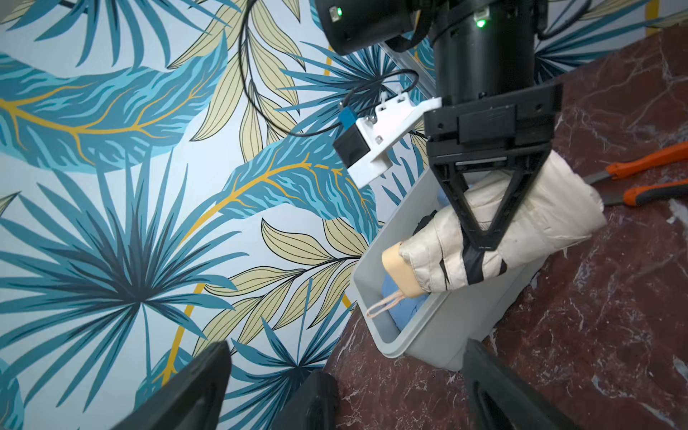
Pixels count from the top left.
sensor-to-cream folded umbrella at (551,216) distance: 161 millimetres
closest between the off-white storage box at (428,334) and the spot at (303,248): the off-white storage box at (428,334)
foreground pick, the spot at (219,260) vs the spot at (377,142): the spot at (377,142)
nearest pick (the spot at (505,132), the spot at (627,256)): the spot at (505,132)
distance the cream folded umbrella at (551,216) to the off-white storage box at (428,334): 211 millimetres
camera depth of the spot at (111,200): 530 millimetres
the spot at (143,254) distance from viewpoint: 548 millimetres
